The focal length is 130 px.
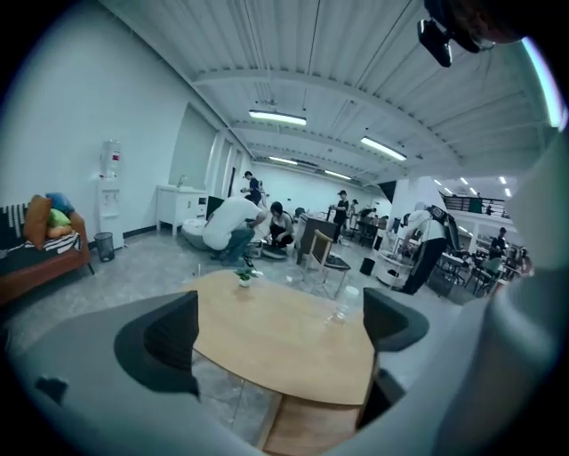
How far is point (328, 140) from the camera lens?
325.0 centimetres

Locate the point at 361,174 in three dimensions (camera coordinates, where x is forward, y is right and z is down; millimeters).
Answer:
(4339, 2816, -1869)

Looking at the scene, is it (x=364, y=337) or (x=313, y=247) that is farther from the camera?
(x=313, y=247)

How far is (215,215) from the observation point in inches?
56.93

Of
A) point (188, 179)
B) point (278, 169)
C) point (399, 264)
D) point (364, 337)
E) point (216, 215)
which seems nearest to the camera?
point (364, 337)

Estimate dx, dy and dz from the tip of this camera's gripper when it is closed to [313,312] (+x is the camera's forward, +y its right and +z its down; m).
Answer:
(0.448, 0.128, 0.356)

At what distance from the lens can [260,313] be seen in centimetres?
49.6

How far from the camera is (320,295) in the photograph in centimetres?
140.1

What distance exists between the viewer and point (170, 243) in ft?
5.353

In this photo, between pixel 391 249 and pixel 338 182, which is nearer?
pixel 391 249

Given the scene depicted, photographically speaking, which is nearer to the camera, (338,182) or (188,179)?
(188,179)

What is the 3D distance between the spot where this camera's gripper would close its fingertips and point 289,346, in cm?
44.7

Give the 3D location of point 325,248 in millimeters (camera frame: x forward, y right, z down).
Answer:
(1227, 392, 216)

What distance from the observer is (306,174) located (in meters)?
4.298

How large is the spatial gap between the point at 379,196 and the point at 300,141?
3.539 meters

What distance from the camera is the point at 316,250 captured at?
1.447 metres

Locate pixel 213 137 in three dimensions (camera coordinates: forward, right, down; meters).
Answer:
(3.064, -1.945, -2.419)

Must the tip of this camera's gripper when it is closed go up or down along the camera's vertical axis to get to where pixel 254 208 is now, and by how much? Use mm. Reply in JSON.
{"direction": "up", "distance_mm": 245}

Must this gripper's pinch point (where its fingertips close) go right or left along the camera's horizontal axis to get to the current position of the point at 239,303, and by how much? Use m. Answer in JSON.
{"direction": "left", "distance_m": 0.203}

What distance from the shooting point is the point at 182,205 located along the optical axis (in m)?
1.957

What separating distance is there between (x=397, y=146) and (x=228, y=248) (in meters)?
4.149

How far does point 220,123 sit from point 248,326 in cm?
426.5

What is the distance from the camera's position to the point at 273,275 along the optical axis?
64.04 inches

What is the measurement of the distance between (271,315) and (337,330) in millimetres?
289

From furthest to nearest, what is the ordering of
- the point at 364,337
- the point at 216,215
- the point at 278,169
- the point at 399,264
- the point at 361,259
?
the point at 278,169, the point at 361,259, the point at 399,264, the point at 216,215, the point at 364,337

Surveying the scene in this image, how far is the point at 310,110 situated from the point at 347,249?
3620 millimetres

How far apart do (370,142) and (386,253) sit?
227.5 cm
